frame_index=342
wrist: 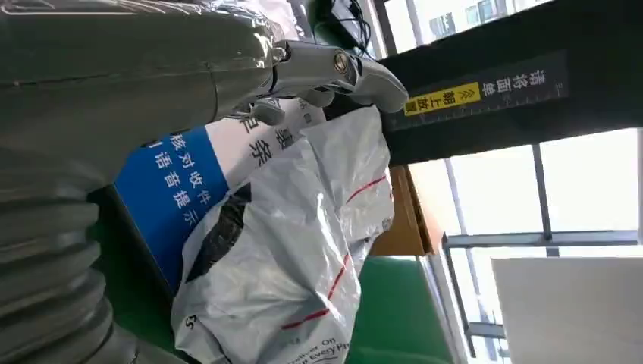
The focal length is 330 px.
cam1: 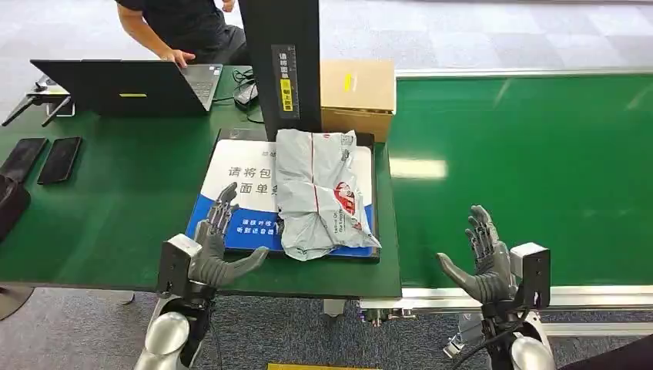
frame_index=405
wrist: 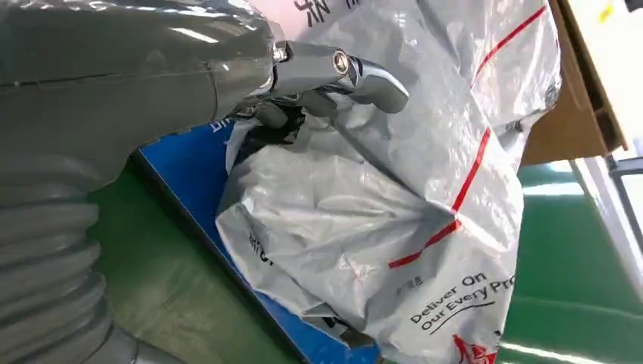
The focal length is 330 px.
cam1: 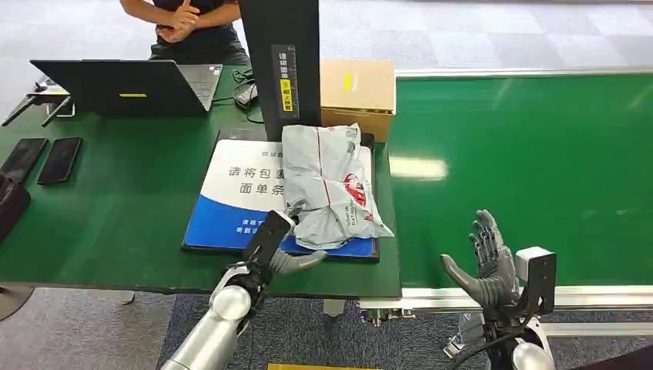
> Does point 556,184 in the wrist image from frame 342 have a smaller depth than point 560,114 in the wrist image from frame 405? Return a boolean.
false
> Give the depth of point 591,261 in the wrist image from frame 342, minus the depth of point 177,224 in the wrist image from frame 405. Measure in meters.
1.70 m
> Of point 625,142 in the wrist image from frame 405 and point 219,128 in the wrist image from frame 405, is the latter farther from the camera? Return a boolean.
false
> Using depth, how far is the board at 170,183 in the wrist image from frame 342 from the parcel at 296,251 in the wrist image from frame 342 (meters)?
0.12 m
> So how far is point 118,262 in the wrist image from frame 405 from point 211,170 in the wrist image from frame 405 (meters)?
0.06 m
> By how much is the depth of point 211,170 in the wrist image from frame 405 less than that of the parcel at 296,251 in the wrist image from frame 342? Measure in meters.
0.08 m
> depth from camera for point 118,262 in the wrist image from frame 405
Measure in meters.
0.16 m
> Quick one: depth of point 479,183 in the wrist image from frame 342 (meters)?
2.23 m
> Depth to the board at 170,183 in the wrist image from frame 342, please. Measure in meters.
0.26 m
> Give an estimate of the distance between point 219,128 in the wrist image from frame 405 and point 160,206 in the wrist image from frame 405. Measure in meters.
0.05 m
